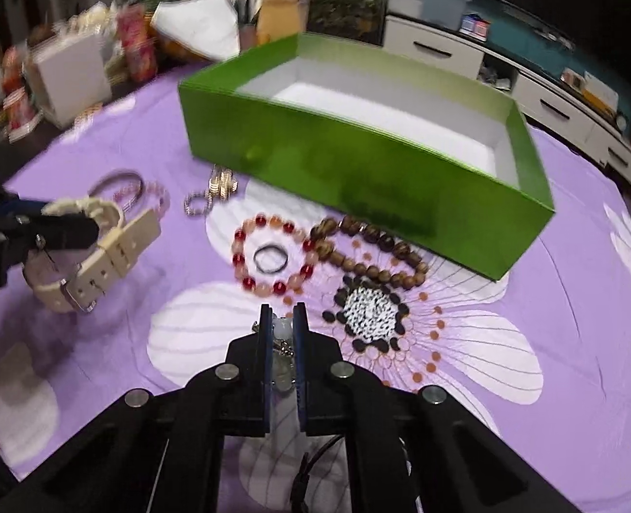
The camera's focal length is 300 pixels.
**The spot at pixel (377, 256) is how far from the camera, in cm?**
Around 19.6 centimeters

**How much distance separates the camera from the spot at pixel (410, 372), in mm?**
Around 152 millimeters

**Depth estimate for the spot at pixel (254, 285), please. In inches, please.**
Around 6.7 inches

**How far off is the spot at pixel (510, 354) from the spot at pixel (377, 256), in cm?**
Around 11.6 centimeters

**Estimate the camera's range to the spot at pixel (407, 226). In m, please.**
Around 0.194 meters

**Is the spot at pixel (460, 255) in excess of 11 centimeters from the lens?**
Yes

